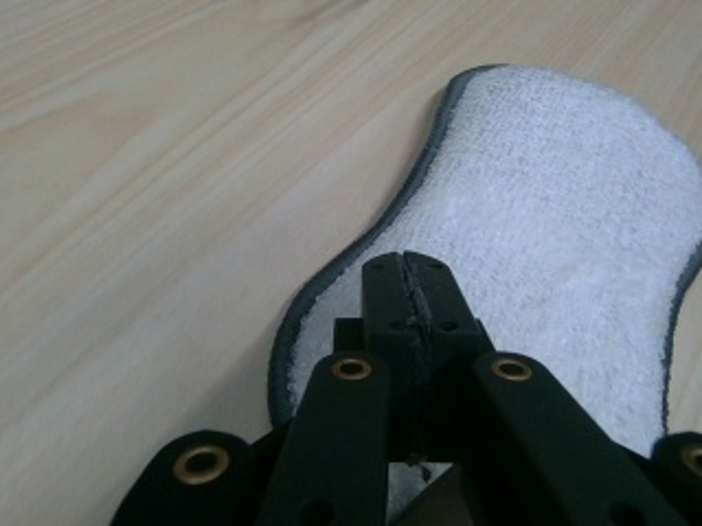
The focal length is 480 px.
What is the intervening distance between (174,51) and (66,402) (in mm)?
120

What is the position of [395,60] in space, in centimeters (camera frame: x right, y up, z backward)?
(1.7, 7.8, -18.3)

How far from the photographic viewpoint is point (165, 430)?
4.42 inches

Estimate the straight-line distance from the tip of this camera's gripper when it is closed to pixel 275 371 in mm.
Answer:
35

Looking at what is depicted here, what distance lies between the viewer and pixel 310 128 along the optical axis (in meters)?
0.161

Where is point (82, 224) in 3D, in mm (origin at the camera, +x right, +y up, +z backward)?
(-74, 11, -132)

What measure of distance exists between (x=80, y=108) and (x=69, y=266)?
0.055 meters

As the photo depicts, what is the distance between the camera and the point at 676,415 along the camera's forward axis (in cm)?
13.1

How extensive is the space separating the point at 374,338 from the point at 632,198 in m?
0.129

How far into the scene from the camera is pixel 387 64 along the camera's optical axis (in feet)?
0.593

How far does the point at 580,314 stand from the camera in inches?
4.95

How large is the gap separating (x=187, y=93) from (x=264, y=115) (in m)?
0.026

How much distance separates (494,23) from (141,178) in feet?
0.523

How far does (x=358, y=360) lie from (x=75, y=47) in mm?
156

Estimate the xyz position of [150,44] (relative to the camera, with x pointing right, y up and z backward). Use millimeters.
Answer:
(-70, 76, -166)

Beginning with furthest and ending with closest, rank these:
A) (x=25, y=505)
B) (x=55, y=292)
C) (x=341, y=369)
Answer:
(x=55, y=292), (x=25, y=505), (x=341, y=369)

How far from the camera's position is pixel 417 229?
135 mm

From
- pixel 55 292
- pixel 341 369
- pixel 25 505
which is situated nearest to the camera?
pixel 341 369

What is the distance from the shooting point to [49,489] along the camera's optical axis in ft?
0.340

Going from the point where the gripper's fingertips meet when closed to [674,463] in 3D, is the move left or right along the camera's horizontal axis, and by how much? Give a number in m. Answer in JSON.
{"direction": "right", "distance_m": 0.026}

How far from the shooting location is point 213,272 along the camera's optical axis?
0.132 metres

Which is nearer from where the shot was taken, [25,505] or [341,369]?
[341,369]

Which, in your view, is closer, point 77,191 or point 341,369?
point 341,369

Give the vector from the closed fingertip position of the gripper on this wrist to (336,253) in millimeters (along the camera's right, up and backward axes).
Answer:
(-16, 10, -27)

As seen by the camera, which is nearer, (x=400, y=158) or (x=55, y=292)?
(x=55, y=292)

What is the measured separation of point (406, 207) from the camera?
146mm

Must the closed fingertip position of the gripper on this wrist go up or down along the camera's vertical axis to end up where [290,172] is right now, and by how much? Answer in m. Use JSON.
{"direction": "up", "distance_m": 0.036}
